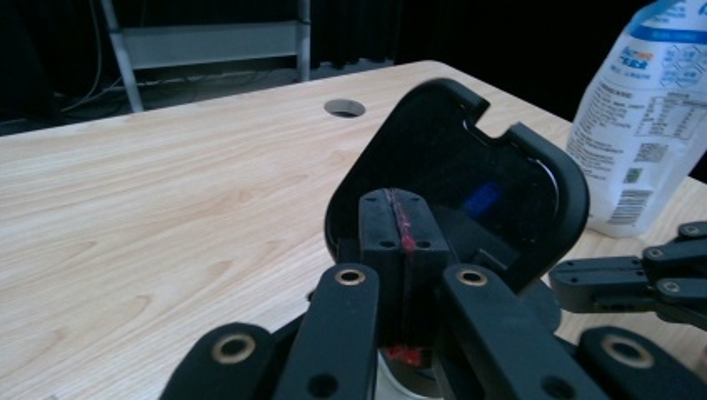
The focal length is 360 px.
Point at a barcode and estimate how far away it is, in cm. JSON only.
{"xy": [634, 197], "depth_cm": 27.7}
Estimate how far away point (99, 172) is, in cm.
29.5
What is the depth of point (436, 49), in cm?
137.4
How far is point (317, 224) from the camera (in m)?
0.277
